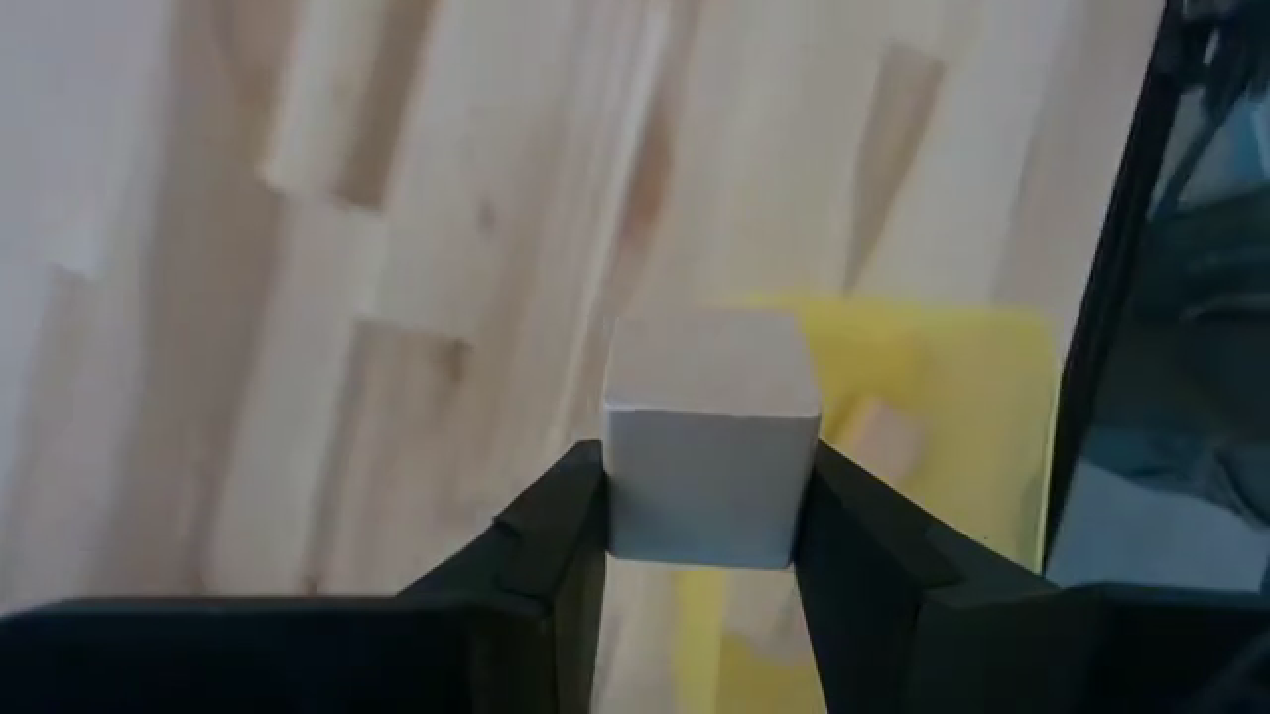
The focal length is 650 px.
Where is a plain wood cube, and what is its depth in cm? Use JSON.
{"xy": [711, 397], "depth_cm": 8.5}
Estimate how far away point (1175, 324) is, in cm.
31.9
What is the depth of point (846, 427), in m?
0.280
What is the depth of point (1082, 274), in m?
0.305
